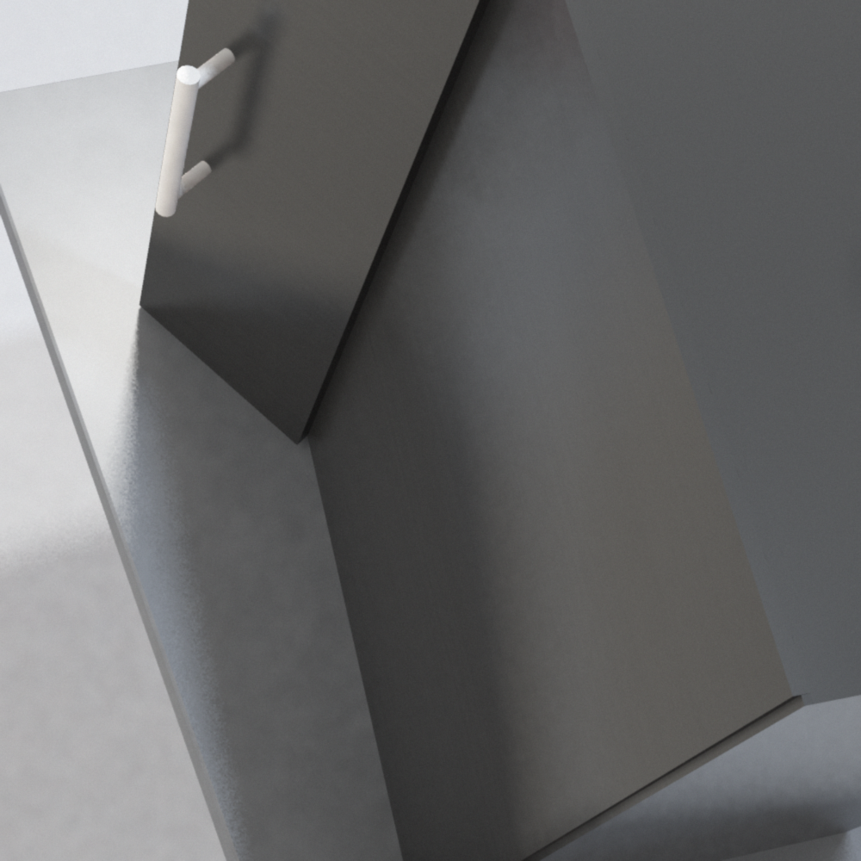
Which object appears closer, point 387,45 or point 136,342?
point 387,45

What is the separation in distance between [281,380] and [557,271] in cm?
38.7

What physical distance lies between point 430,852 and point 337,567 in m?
0.199

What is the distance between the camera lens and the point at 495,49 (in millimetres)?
645

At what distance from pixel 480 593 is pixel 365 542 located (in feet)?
0.625

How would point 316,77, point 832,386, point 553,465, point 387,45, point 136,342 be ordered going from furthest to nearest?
point 136,342, point 316,77, point 387,45, point 553,465, point 832,386

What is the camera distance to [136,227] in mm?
1059

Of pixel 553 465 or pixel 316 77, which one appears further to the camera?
pixel 316 77

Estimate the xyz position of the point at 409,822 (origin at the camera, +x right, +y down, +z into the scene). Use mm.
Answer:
(-12, 224, 903)

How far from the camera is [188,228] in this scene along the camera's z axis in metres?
0.918

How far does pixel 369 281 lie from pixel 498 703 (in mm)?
241

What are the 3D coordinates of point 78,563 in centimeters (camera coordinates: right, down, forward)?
(-38.7, 14.6, 173.8)

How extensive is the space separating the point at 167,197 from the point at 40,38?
128.7cm

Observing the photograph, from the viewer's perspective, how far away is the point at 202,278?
948 millimetres

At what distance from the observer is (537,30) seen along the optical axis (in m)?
0.603

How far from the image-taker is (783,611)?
49.2 cm

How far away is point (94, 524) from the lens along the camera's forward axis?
1.761 metres

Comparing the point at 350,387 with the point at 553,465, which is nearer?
the point at 553,465

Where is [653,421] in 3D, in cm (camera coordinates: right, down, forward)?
(7.8, -0.3, 54.8)

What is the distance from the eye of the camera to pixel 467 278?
27.84 inches

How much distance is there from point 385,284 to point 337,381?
0.125m

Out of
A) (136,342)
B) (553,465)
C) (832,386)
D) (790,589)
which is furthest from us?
(136,342)

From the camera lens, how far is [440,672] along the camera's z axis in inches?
32.05
